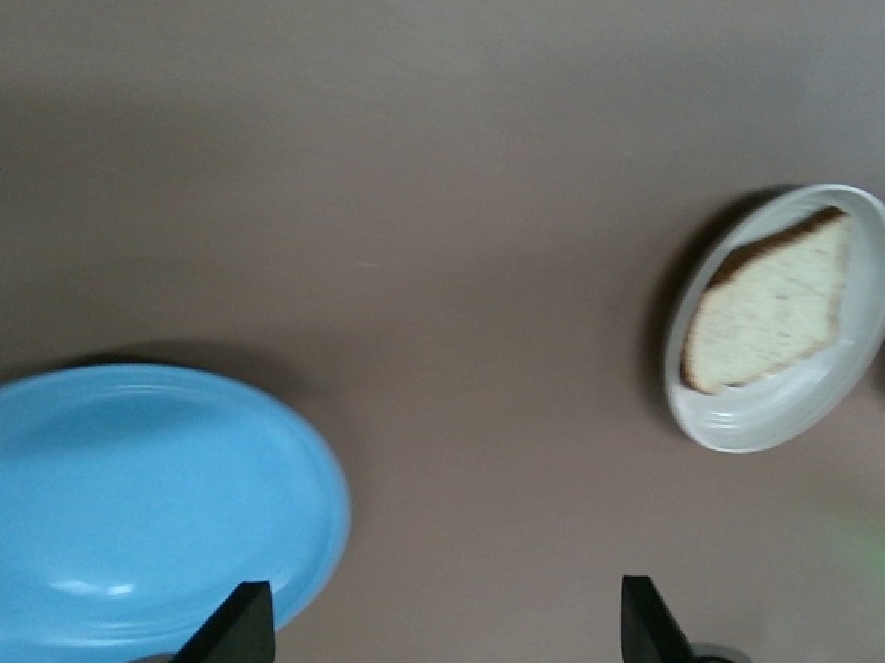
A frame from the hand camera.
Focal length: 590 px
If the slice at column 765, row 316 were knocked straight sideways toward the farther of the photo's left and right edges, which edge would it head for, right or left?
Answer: Left
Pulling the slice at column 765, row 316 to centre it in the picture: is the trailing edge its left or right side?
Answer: Right
